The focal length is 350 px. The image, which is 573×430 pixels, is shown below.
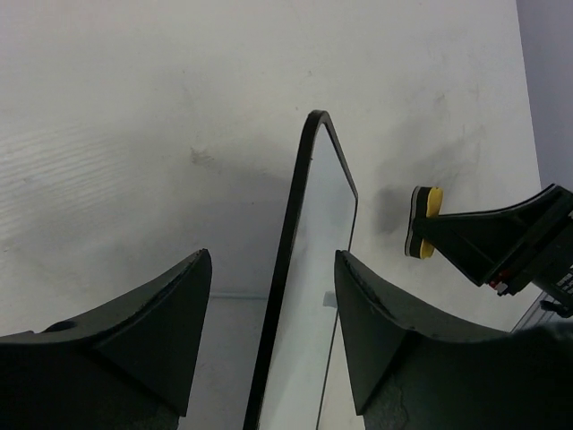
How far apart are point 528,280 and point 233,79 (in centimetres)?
29.3

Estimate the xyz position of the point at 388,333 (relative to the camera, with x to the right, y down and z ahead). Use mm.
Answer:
(22, 24, 74)

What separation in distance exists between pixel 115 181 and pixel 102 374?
209 millimetres

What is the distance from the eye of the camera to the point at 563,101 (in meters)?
0.612

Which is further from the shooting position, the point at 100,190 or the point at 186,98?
the point at 186,98

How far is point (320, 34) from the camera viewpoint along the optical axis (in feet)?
1.135

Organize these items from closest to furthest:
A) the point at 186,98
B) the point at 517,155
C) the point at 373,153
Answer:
the point at 186,98 → the point at 373,153 → the point at 517,155

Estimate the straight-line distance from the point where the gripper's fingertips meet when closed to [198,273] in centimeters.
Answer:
3.4

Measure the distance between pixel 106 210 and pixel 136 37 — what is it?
0.126 m

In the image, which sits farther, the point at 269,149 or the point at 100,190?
the point at 269,149

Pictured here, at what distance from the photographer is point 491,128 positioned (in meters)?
0.545

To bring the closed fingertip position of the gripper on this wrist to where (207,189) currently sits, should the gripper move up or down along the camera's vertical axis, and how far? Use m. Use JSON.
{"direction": "up", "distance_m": 0.041}

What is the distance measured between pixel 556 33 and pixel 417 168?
40.9 centimetres

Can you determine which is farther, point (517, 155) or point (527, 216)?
point (517, 155)

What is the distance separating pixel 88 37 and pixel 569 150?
762mm

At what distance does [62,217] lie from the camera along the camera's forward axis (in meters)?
0.228

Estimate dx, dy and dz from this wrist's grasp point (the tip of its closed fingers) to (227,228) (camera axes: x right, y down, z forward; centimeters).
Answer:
(-4.2, -0.9, 14.5)

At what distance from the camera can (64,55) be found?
0.740 feet

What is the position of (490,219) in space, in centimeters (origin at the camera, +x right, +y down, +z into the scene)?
(17.6, 0.1, 29.9)

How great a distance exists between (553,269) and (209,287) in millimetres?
280

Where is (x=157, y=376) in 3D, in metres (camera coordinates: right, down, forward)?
(-0.032, 0.040, 0.088)

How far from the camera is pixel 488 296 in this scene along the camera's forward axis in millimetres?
551

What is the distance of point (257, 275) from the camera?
1.022 ft

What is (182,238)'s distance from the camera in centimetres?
27.3

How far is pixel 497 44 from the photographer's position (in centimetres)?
54.9

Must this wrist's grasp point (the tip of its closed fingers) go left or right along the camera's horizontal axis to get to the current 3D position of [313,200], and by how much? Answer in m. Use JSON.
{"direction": "right", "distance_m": 0.018}

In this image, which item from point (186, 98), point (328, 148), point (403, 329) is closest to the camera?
point (403, 329)
